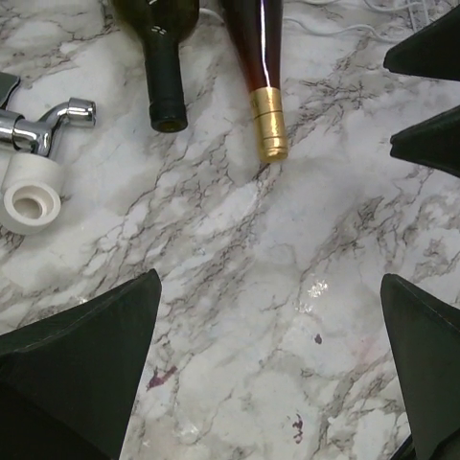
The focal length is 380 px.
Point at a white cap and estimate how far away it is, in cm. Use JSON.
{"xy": [33, 182], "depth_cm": 26.1}
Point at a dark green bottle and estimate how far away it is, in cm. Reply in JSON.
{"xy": [163, 23], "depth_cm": 29.9}
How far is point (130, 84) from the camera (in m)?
0.346
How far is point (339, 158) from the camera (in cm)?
40.8
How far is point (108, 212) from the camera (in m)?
0.322
